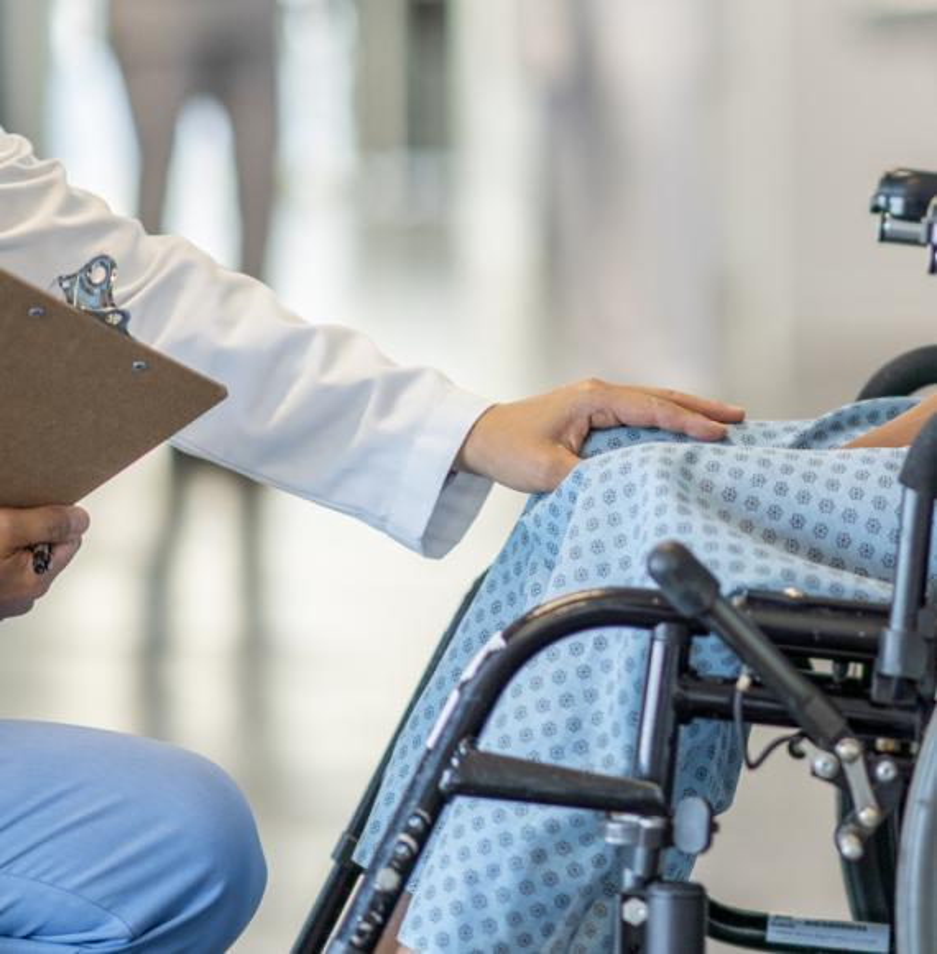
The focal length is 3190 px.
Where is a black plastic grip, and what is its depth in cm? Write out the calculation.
Location: (683, 579)
Endpoints: (656, 546), (709, 611)
Size in pixels = sqrt((709 - 656)^2 + (611 - 546)^2) = 84 px
Real size ≈ 4.6 cm
Distance from the camera = focal length * real size / size in pixels = 3190 * 4.6 / 84 = 174.7 cm
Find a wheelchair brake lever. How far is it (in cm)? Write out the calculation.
Location: (780, 680)
Endpoints: (664, 541), (881, 821)
Size in pixels = sqrt((881 - 664)^2 + (821 - 541)^2) = 354 px
Real size ≈ 19.7 cm
Distance from the camera = focal length * real size / size in pixels = 3190 * 19.7 / 354 = 177.5 cm
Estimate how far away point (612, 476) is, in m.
1.995
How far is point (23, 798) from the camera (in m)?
2.172
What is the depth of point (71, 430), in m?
2.045
